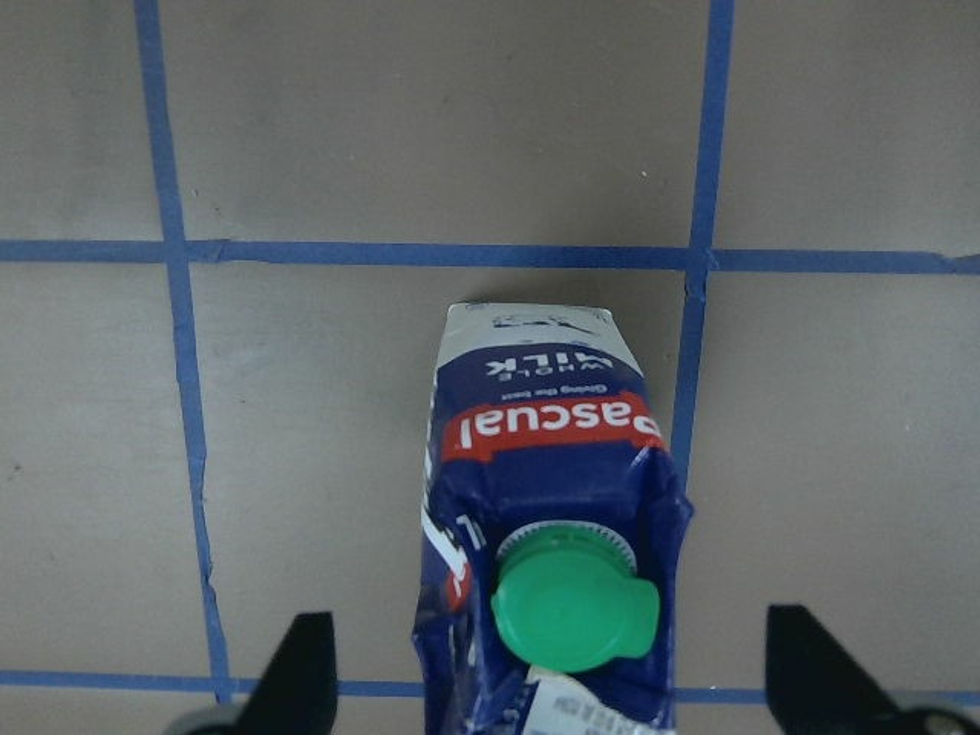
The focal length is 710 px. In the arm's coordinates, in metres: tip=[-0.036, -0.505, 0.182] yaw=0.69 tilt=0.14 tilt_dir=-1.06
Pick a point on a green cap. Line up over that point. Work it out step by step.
Green cap: pixel (573, 608)
Where the gripper would land: (547, 628)
Error right in the picture ~ 0.005 m
Error up in the picture ~ 0.010 m
Picture right, in the arm's axes = (cos(yaw), sin(yaw)) = (cos(0.69), sin(0.69)) = (0.771, 0.637)
Picture up, in the arm's axes = (-sin(yaw), cos(yaw)) = (-0.637, 0.771)
Move = error right * picture right + error up * picture up = 0.005 * (0.771, 0.637) + 0.010 * (-0.637, 0.771) = (-0.003, 0.011) m
New position = tip + move = (-0.036, -0.505) + (-0.003, 0.011) = (-0.039, -0.494) m
Length of the move = sqrt((-0.003)**2 + 0.011**2) = 0.011 m
Lined up already (within 0.02 m)? 0.011 < 0.02, so yes
